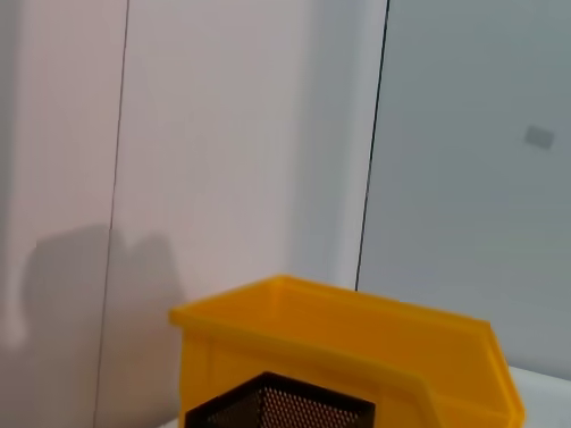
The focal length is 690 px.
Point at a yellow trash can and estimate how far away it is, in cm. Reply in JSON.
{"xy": [433, 370], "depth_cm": 51.2}
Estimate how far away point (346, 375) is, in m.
0.403
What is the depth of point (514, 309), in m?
0.782
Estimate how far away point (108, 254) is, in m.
0.500
